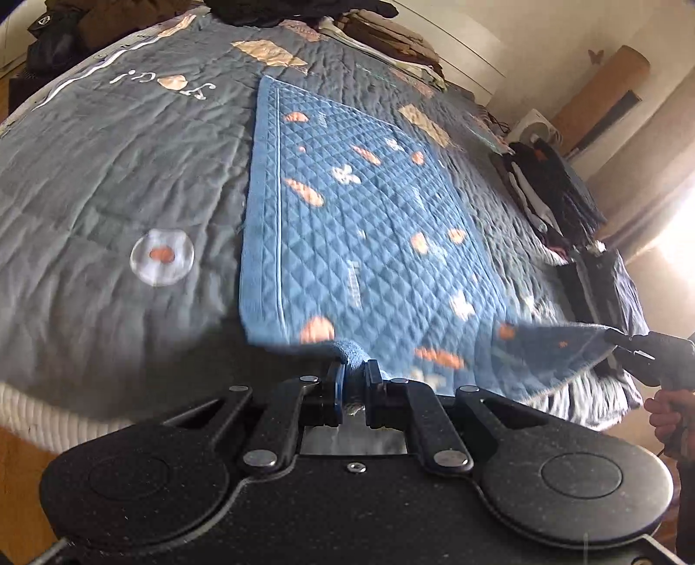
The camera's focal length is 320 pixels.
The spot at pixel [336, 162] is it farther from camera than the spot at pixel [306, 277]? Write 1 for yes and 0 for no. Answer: 1
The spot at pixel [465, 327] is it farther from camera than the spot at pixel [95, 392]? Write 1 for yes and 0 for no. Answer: 1
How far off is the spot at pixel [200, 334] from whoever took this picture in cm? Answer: 26.1 centimeters
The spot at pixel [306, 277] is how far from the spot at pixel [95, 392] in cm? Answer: 24.7 centimeters
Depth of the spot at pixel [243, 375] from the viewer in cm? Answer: 26.2 centimeters
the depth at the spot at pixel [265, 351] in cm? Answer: 28.5 centimeters
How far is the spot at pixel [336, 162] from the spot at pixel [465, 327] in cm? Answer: 33.5 centimeters
